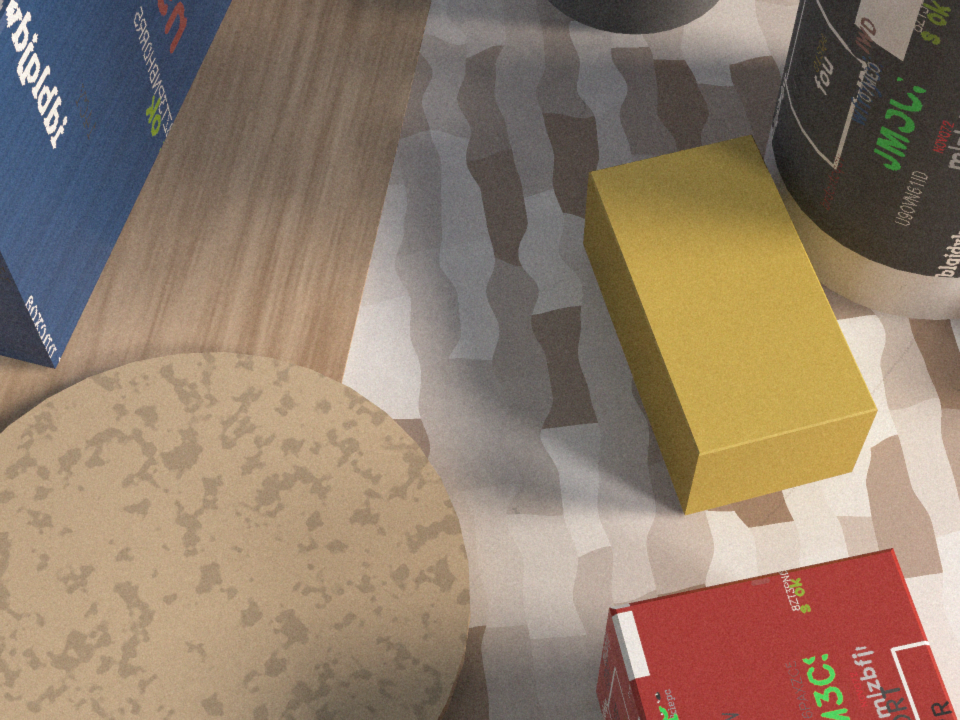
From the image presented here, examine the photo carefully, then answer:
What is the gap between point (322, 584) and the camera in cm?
28.5

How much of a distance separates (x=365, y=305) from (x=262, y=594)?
0.064 metres

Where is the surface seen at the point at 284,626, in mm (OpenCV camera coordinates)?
(-34, 46, 281)

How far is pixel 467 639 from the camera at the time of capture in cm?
28.4

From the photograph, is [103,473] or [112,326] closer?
[103,473]

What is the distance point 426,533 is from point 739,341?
0.065 m

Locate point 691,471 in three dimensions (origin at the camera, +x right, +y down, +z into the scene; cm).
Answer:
(3.7, 1.9, 28.2)

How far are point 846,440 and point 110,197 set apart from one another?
147 millimetres

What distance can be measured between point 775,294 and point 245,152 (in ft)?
0.379

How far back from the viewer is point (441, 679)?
0.276 meters

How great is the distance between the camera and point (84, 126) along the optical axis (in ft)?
0.977

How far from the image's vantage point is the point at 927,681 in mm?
238

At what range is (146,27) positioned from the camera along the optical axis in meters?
0.315

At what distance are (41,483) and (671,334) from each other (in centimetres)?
11.6

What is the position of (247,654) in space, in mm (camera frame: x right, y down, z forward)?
(-40, 50, 278)

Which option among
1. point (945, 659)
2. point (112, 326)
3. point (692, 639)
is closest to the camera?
point (692, 639)

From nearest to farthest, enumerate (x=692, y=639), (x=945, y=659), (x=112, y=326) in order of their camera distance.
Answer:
1. (x=692, y=639)
2. (x=945, y=659)
3. (x=112, y=326)

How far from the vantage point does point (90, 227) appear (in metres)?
0.311

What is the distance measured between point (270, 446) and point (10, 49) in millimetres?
83

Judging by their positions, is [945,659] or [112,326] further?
[112,326]

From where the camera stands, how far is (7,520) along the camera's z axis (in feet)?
0.956

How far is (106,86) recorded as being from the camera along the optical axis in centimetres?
30.3
